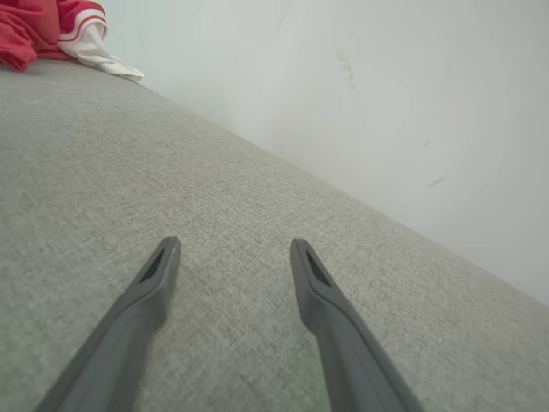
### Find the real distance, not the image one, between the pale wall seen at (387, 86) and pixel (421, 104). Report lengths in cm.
4.2cm

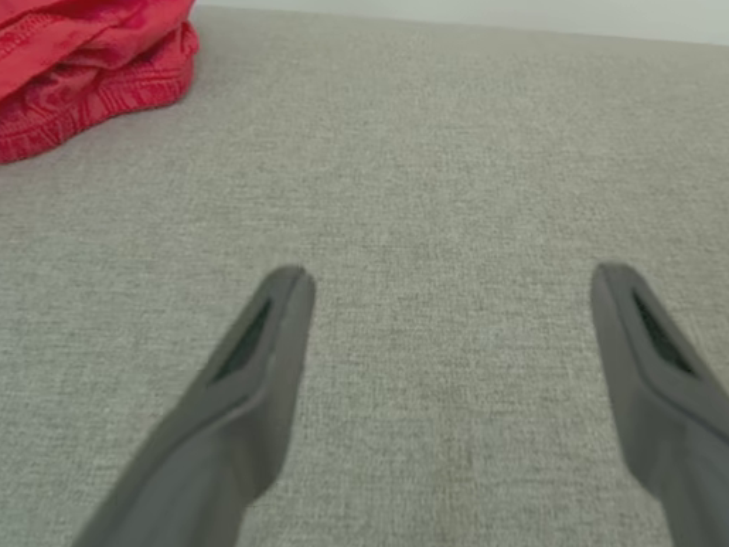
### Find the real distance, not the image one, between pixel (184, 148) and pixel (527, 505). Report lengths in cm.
19.2cm

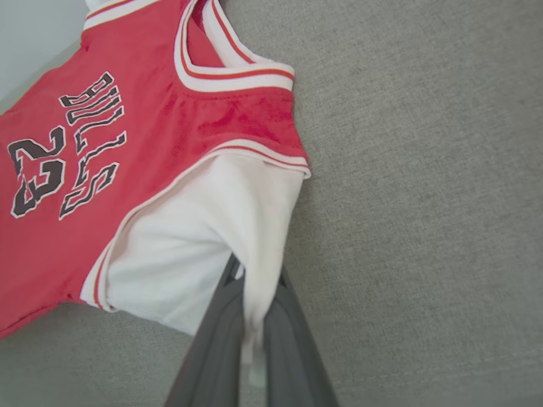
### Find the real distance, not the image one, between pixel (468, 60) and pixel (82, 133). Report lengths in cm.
28.6cm

